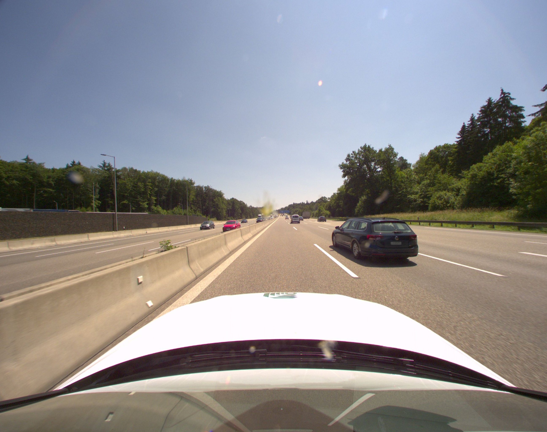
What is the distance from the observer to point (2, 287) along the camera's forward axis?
613 cm

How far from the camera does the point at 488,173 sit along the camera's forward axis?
32.2 metres

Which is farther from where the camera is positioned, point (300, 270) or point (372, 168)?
point (372, 168)

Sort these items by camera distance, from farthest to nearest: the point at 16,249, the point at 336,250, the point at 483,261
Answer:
1. the point at 16,249
2. the point at 336,250
3. the point at 483,261

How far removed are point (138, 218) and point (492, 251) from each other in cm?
4621

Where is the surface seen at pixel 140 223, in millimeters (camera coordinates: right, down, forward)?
(-26186, 1557, 39131)

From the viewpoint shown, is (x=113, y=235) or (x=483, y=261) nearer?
(x=483, y=261)

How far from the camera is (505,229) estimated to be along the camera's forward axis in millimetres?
17439

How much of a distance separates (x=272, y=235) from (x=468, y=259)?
11.6 metres

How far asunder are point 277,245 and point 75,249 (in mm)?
17377

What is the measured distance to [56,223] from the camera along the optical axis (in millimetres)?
24569

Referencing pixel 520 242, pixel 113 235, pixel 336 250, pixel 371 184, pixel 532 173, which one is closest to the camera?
pixel 336 250

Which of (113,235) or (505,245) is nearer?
(505,245)

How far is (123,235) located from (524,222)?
145 feet

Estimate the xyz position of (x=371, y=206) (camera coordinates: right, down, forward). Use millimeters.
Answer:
(30892, -2556, 66839)

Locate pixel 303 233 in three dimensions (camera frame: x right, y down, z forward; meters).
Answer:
(2.26, 1.59, 17.82)

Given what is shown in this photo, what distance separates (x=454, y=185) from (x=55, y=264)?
56214mm

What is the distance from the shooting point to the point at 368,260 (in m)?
6.15

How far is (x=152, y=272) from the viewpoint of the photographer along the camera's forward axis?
12.0ft

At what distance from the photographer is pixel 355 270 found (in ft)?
18.8

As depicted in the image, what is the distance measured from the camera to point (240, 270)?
595 centimetres

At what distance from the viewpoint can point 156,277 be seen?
3753 millimetres

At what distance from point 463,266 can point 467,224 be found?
25666 mm
